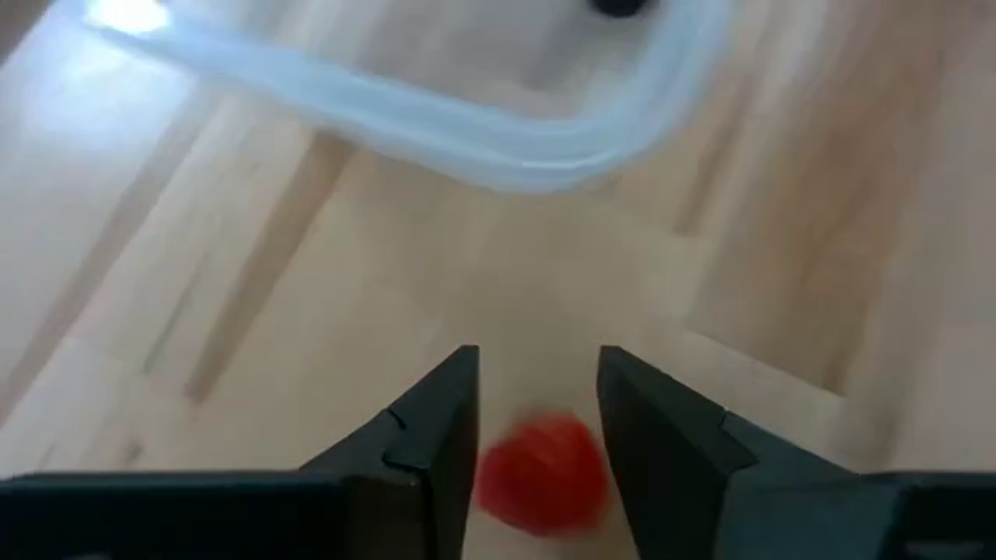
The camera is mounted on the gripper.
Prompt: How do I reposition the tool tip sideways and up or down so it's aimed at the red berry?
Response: left by 0.2 cm, then down by 2.0 cm

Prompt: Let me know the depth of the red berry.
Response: 10.7 cm

